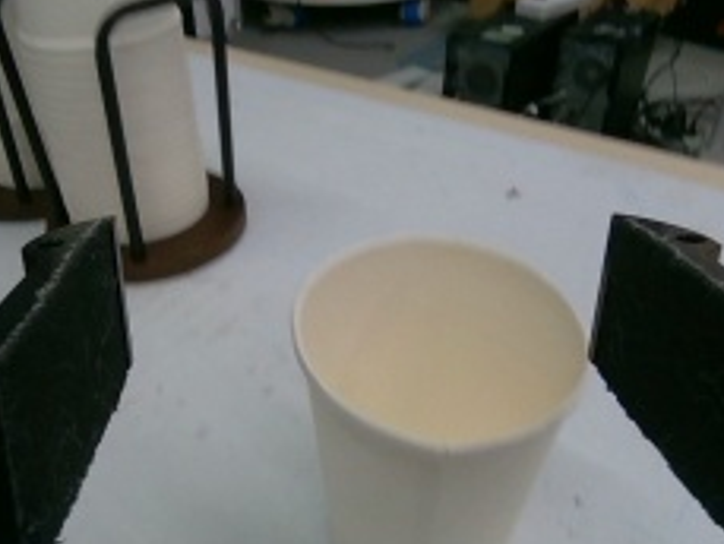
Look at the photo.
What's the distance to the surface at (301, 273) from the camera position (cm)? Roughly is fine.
The camera is 34 centimetres from the surface at (301, 273).
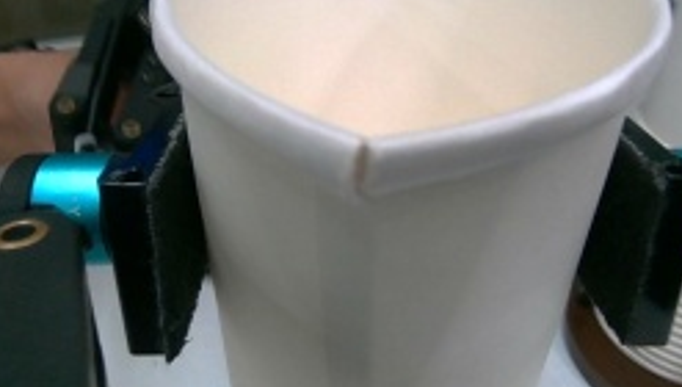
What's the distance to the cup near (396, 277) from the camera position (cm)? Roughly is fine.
The camera is 6 centimetres from the cup near (396, 277).
